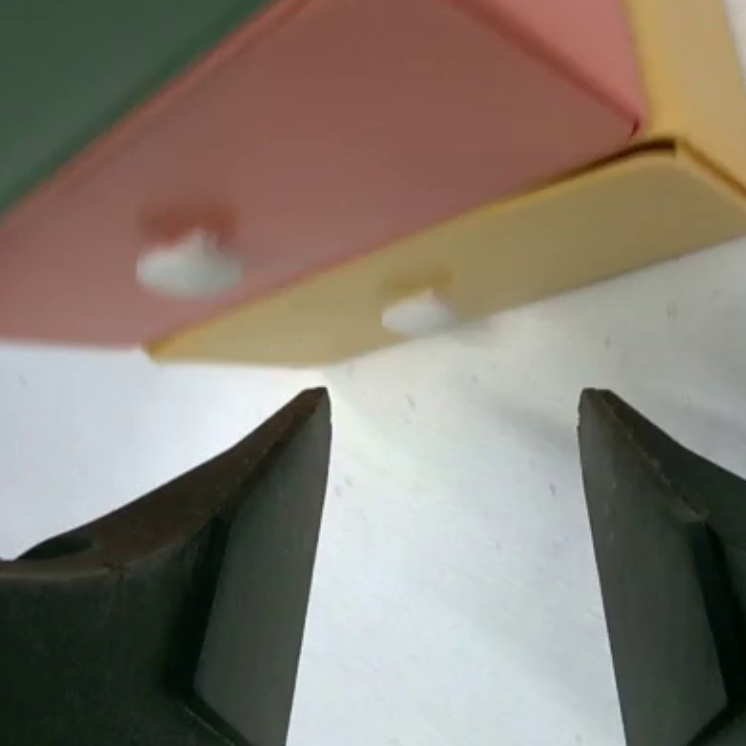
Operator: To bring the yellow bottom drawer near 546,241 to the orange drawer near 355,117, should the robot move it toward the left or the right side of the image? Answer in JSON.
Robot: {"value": "left"}
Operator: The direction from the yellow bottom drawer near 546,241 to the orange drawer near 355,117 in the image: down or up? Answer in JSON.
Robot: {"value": "up"}
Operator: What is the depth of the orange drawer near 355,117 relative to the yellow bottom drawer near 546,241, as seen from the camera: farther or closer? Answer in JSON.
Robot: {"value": "closer"}
